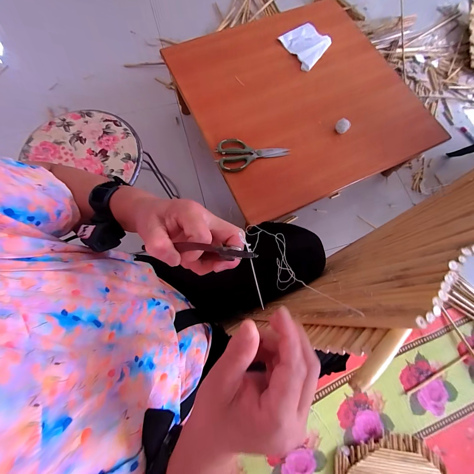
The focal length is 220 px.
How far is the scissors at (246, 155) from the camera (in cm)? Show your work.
Edge pixels: (215, 152), (289, 152)
Real size across the view ≈ 21.5 cm
Size in pixels = 289 - 215 = 74 px
Depth = focal length * real size / size in pixels = 220 * 21.5 / 74 = 63.9 cm
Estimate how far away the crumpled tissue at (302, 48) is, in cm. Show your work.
Edge pixels: (283, 33), (311, 69)
Real size across the view ≈ 15.5 cm
Size in pixels = sqrt((311 - 283)^2 + (69 - 33)^2) = 46 px
Depth = focal length * real size / size in pixels = 220 * 15.5 / 46 = 74.1 cm
